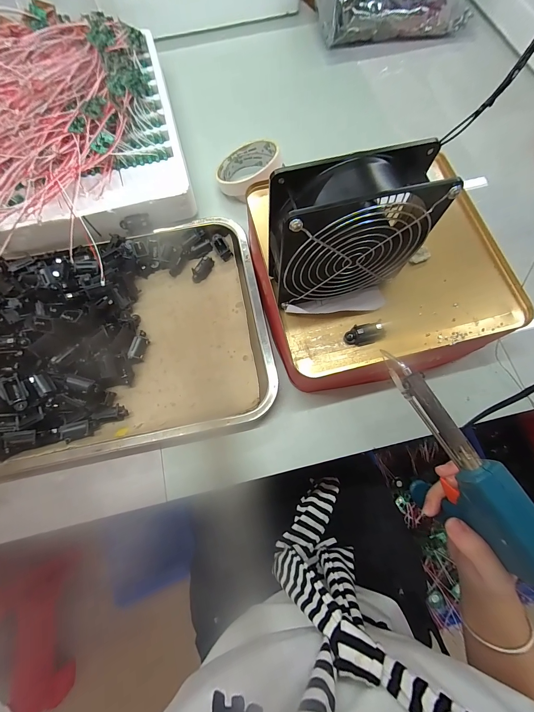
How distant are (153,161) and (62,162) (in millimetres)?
106

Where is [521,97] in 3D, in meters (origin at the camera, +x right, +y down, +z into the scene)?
(0.415, -0.421, 0.476)

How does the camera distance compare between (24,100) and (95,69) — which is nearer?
(24,100)

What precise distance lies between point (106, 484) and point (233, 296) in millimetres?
248

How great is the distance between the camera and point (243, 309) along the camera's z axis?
13.94 inches

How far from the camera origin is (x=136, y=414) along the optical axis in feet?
1.049

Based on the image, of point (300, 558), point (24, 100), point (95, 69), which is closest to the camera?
point (300, 558)

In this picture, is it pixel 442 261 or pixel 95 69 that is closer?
pixel 442 261

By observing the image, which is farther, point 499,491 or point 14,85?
point 14,85

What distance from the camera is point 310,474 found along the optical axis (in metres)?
0.445

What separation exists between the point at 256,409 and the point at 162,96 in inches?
17.84

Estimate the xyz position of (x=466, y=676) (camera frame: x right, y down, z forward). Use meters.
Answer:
(0.154, 0.248, 0.226)

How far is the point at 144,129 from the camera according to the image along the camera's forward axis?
0.398 m

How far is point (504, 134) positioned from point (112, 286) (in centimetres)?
69.2

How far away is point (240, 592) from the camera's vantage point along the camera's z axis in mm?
396

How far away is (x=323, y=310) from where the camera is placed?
0.921ft

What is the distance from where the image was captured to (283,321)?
28.4 cm

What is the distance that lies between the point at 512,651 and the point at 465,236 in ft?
1.310

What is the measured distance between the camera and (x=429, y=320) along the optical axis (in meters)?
0.281

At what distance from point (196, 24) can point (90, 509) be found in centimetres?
75.3

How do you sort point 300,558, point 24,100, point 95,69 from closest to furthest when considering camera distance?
point 300,558, point 24,100, point 95,69

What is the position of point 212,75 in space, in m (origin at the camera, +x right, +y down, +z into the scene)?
(-0.094, -0.483, 0.504)

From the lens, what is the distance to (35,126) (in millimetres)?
357
